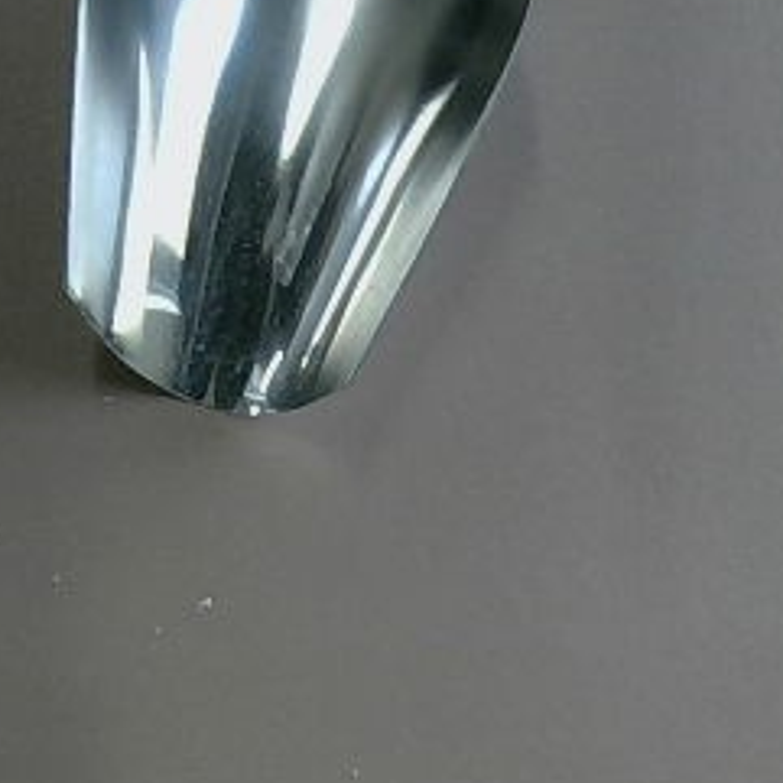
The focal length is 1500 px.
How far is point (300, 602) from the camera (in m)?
0.360
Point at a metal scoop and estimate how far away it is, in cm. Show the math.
Location: (303, 8)
Endpoints: (72, 115), (472, 132)
Size in the image = √((472 − 72)² + (132 − 115)²) = 400 px
Real size ≈ 8.8 cm
Depth = focal length × real size ÷ size in the image = 1500 × 8.8 ÷ 400 = 33.0 cm
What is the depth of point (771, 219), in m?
0.364
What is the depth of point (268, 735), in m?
0.360
